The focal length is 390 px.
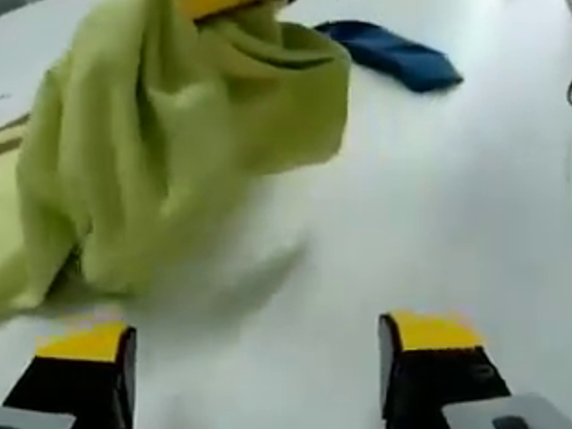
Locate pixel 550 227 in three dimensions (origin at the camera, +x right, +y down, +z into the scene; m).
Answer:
(0.169, 0.016, 0.209)

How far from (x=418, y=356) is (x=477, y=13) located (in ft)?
2.281

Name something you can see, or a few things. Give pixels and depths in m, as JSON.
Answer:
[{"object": "white table", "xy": [479, 234], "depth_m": 0.208}, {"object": "garment", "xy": [159, 144], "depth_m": 0.139}]

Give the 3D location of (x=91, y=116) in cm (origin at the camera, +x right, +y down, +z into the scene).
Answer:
(-7.0, -3.3, 12.6)

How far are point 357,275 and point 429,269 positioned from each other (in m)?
0.039

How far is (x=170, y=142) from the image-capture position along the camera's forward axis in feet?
0.448

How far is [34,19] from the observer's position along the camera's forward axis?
60.2cm

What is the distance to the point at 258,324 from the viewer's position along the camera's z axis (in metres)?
0.170

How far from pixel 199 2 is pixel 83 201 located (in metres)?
0.090

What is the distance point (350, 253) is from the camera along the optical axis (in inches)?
7.91

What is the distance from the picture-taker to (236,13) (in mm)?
126

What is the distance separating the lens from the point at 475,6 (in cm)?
61.7

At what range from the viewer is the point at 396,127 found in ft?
0.956

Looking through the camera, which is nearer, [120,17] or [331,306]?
[120,17]

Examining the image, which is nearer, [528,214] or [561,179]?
[528,214]

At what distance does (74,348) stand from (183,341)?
7.6 centimetres

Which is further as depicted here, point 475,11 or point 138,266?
point 475,11

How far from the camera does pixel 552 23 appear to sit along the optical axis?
1.923ft
